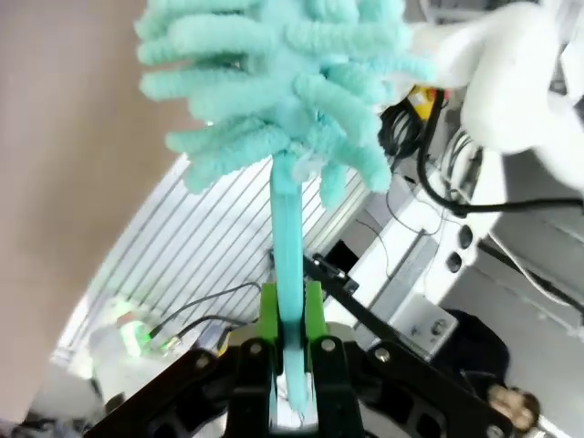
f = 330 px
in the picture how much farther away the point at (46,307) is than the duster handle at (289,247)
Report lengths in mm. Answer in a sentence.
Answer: It's 256 mm deeper.
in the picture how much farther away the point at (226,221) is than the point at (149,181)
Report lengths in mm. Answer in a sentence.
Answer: It's 261 mm deeper.
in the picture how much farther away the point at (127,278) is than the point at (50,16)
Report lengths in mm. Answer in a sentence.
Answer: It's 348 mm deeper.
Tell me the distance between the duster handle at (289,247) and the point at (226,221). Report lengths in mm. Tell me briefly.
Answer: Roughly 552 mm in a straight line.
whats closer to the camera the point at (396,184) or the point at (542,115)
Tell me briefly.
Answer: The point at (542,115), it seems.
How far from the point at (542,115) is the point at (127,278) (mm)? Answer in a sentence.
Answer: I get 747 mm.
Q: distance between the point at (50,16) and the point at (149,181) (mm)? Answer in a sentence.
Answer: It's about 239 mm.
